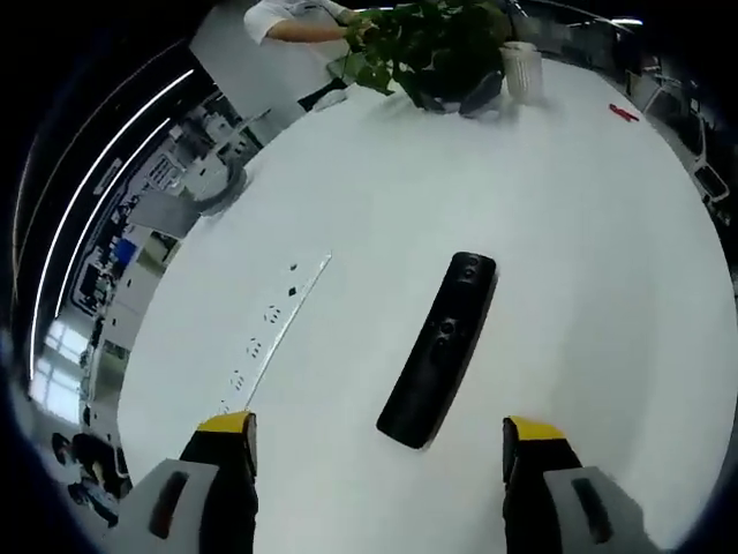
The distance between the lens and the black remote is 172 mm.
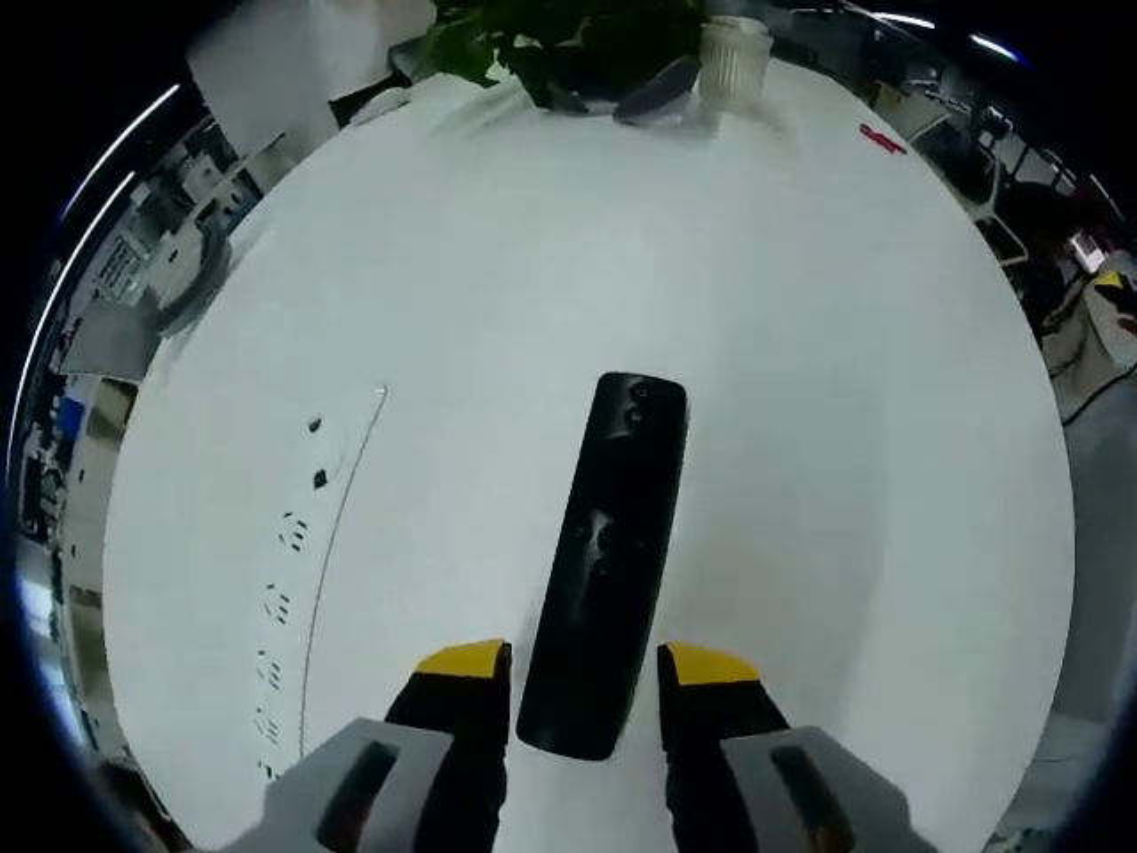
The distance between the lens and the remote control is 131 mm.
